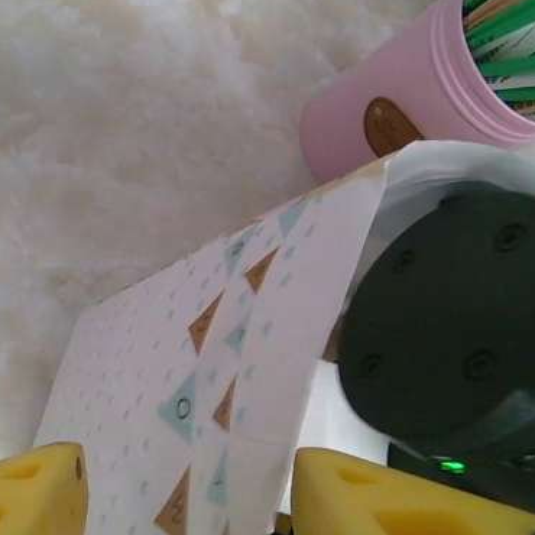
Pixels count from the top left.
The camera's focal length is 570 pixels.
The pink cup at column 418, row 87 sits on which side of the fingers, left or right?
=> right
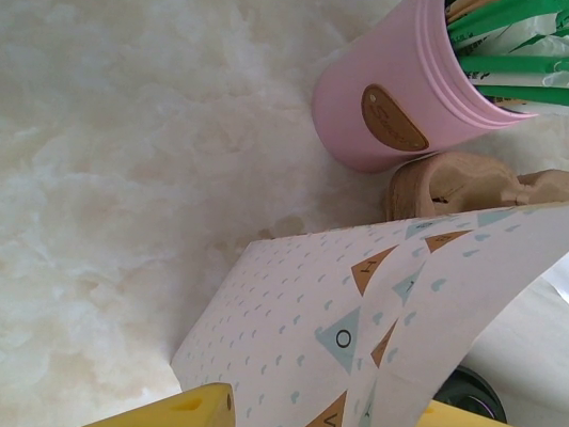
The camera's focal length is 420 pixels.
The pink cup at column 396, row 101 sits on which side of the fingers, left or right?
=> right
